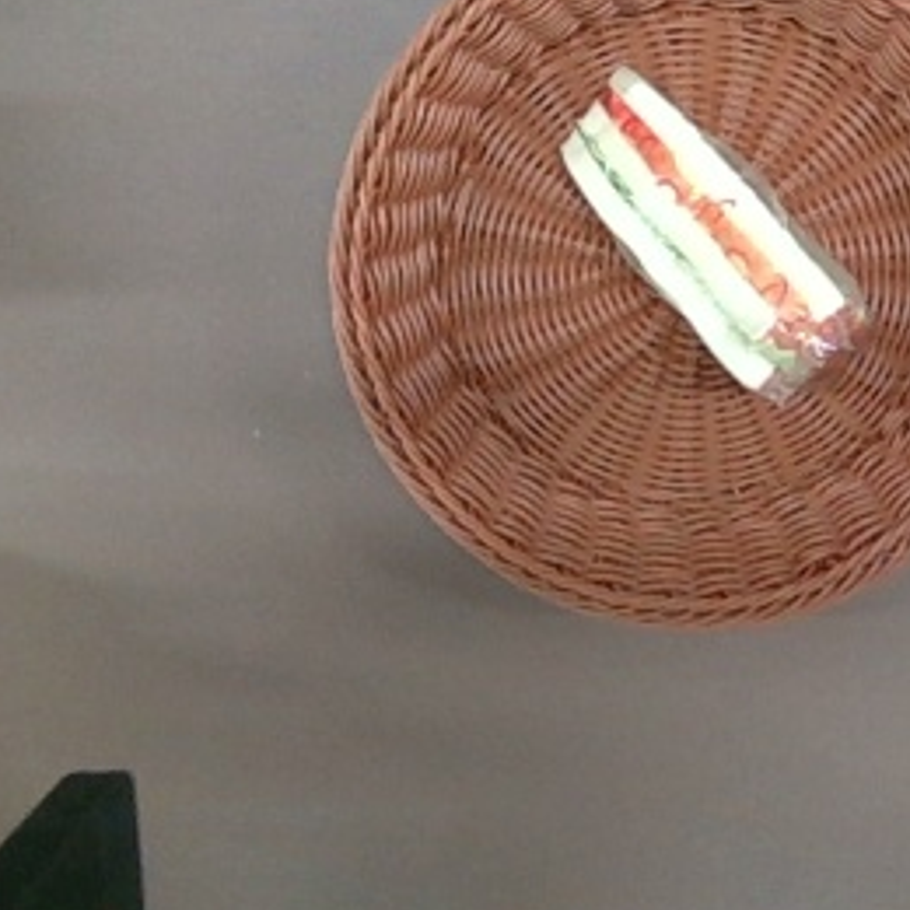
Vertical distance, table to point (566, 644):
0 millimeters
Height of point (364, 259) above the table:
55 millimeters
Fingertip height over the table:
445 millimeters
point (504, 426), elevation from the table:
17 millimeters
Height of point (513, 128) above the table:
15 millimeters
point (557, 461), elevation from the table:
17 millimeters
